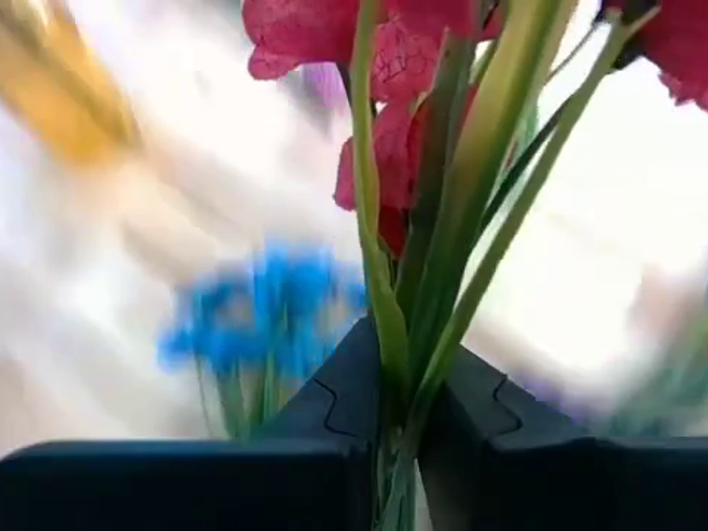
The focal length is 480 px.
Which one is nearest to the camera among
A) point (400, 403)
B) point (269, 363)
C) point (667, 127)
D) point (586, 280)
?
point (400, 403)

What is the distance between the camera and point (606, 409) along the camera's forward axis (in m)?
0.259

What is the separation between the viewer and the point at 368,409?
0.066 meters

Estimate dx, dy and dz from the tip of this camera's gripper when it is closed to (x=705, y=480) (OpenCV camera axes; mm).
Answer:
(15, -2, -74)

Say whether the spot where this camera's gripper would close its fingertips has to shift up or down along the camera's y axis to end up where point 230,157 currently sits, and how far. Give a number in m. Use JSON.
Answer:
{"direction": "up", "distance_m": 0.095}

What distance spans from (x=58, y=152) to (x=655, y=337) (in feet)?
1.267

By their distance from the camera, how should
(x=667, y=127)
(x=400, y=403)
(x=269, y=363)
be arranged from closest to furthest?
(x=400, y=403) < (x=269, y=363) < (x=667, y=127)

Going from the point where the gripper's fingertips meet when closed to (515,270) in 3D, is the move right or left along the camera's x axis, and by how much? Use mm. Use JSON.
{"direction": "right", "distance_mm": 89}

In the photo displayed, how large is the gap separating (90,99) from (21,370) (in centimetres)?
16.9

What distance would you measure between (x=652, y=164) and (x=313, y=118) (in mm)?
236

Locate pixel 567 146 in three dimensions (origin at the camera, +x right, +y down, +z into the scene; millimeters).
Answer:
(147, -82, 328)

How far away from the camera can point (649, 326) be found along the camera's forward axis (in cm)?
27.5

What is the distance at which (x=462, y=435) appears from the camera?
0.065 metres

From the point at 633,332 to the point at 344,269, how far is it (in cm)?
17.3

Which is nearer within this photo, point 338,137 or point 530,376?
point 530,376

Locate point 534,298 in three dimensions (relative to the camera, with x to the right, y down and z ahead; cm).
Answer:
(10.8, 2.0, 28.7)

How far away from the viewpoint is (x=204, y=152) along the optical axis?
344 millimetres

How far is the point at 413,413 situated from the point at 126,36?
1.412ft

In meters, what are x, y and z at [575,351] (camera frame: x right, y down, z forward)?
(0.126, 0.049, 0.272)

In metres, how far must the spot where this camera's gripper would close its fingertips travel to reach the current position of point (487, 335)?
0.185

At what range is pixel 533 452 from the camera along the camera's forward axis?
0.156 feet

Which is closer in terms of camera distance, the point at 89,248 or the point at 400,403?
the point at 400,403

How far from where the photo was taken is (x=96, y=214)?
12.91 inches

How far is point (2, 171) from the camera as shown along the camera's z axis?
34.7cm

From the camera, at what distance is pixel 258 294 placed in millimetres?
262

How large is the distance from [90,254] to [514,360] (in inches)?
10.83
